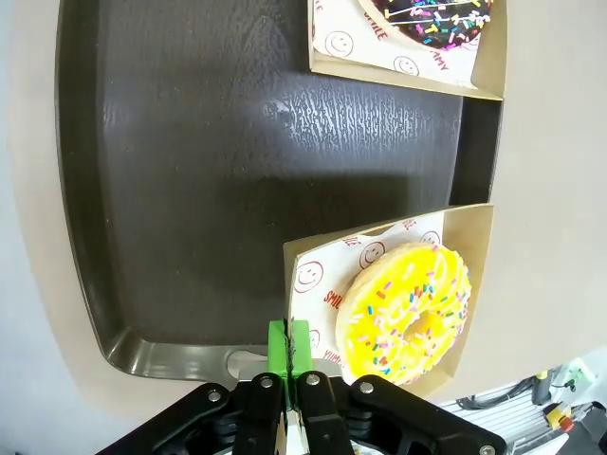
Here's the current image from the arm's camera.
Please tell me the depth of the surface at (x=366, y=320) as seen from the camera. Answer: 16.4 cm
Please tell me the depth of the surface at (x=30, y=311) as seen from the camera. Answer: 23.5 cm
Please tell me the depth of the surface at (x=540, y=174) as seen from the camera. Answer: 25.9 cm
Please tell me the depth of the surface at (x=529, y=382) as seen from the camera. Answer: 61.5 cm
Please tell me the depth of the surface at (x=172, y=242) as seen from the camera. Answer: 23.3 cm
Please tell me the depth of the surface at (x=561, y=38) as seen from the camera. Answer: 21.3 cm
